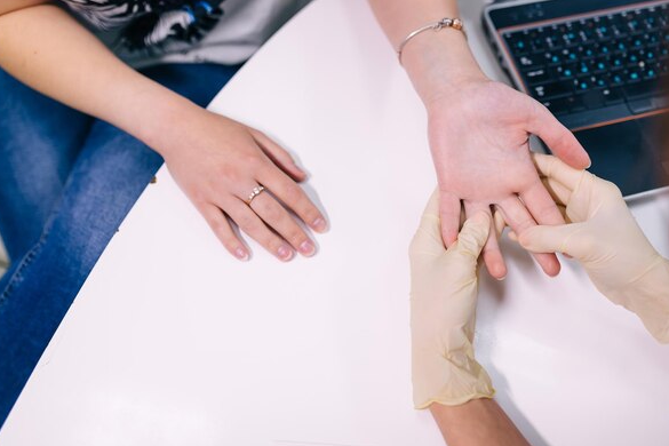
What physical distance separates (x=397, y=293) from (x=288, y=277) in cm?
11

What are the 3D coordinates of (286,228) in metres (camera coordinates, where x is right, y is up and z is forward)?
(-0.05, -0.01, 0.56)

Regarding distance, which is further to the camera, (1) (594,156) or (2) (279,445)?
(1) (594,156)

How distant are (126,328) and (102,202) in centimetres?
29

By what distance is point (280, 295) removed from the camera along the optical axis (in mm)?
536

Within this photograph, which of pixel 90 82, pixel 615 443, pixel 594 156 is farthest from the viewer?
pixel 90 82

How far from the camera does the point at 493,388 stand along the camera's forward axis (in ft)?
1.59

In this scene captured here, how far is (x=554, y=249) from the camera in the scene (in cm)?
51

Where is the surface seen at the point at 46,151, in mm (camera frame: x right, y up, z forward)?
(-439, 109, 816)

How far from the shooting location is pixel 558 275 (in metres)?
0.53

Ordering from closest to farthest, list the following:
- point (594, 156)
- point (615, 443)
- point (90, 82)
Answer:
point (615, 443), point (594, 156), point (90, 82)

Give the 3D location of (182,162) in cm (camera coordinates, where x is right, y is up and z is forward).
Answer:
(-18, 7, 63)

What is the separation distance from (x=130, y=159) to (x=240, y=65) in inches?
9.3

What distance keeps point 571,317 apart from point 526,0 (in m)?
0.39

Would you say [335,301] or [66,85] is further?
[66,85]

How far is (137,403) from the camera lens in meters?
0.50

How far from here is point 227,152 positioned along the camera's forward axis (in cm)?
61

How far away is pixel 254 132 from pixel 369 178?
0.15 m

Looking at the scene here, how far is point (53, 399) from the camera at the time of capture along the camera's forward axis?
0.50 meters

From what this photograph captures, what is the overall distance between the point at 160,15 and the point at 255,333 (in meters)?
0.50

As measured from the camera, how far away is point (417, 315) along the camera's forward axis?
0.50 m

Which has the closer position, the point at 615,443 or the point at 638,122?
the point at 615,443

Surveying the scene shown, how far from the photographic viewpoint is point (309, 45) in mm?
667
